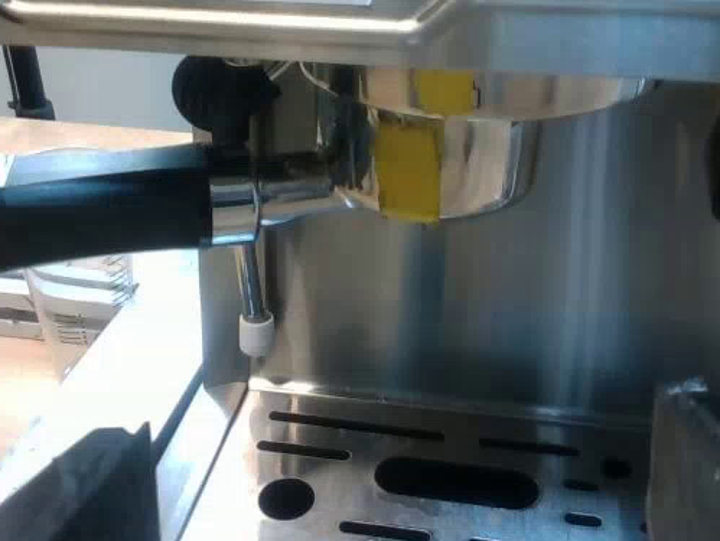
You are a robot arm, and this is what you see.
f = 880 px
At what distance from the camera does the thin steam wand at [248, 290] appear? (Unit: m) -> about 0.321 m
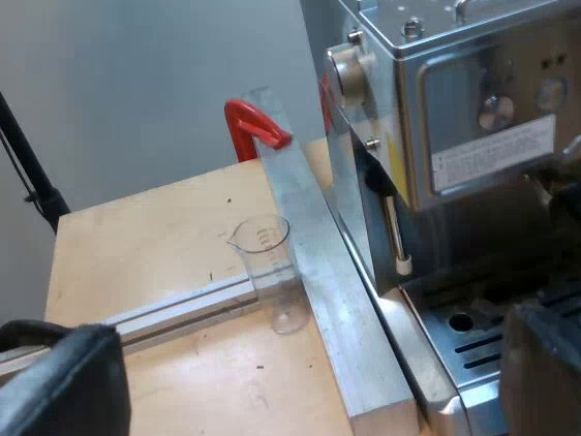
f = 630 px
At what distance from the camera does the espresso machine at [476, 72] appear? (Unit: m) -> about 0.309 m
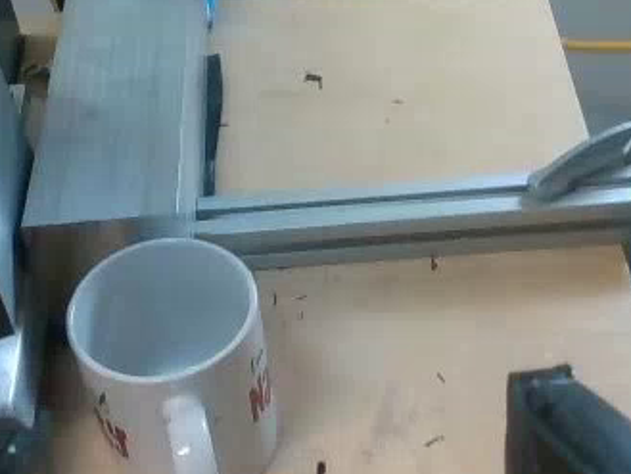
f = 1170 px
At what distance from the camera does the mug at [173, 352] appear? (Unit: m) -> about 0.552 m
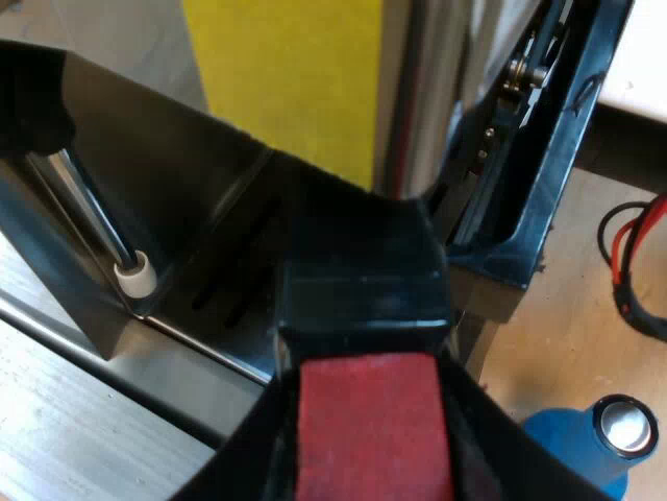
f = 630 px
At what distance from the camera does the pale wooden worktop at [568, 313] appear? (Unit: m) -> about 0.326 m
